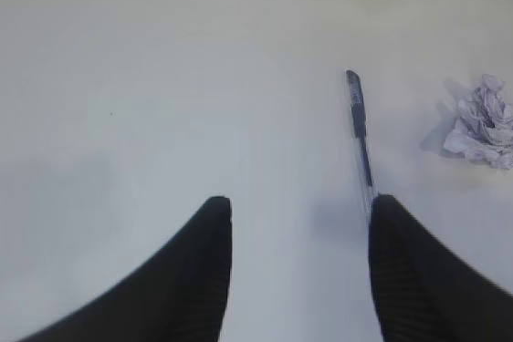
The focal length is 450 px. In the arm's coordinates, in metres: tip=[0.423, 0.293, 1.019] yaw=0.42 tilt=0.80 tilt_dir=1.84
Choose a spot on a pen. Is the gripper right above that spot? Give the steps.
Pen: at (357, 120)
Spot straight below the gripper: (246, 284)
Gap right in the picture ≈ 0.095 m
Gap up in the picture ≈ 0.141 m
Picture right, in the arm's axes = (cos(yaw), sin(yaw)) = (cos(0.42), sin(0.42)) = (0.913, 0.408)
Picture up, in the arm's axes = (-sin(yaw), cos(yaw)) = (-0.408, 0.913)
Move = gap right × picture right + gap up × picture up = 0.095 × (0.913, 0.408) + 0.141 × (-0.408, 0.913) = (0.029, 0.167) m
Goal = tip + move = (0.423, 0.293) + (0.029, 0.167) = (0.452, 0.460) m
Distance to move = √(0.029² + 0.167²) = 0.169 m
Lined up (within 0.02 m)? 0.169 ≥ 0.02, so no
